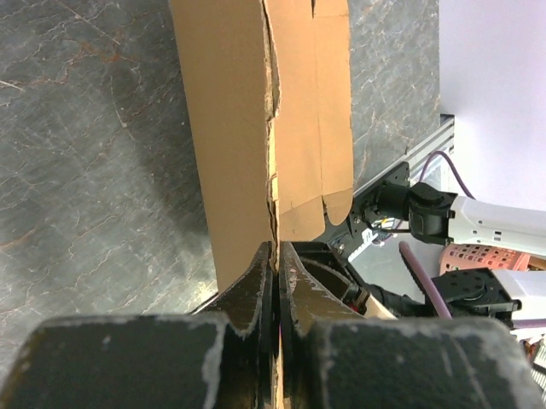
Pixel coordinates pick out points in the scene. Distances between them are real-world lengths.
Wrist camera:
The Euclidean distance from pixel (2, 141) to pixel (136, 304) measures 20.3 cm.
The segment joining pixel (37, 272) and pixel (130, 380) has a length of 34.0 cm.
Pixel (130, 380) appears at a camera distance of 3.1 cm.
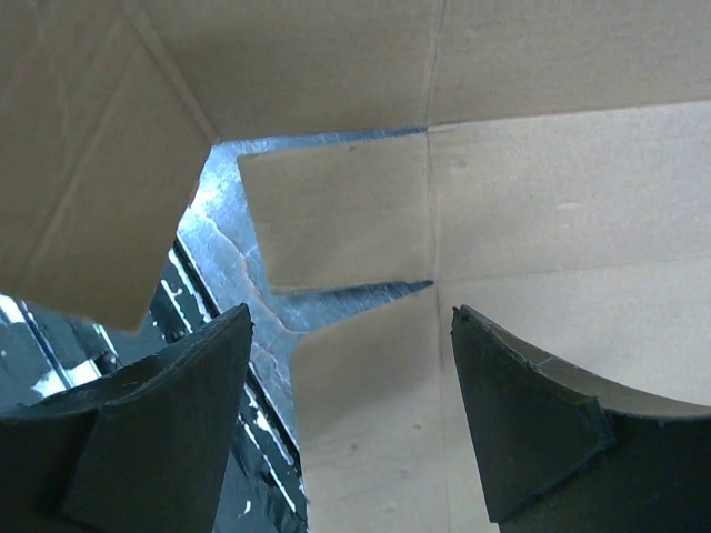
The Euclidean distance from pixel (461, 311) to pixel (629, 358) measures 10.8 cm.
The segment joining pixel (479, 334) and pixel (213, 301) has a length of 11.0 cm.
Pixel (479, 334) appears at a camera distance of 11.9 cm.
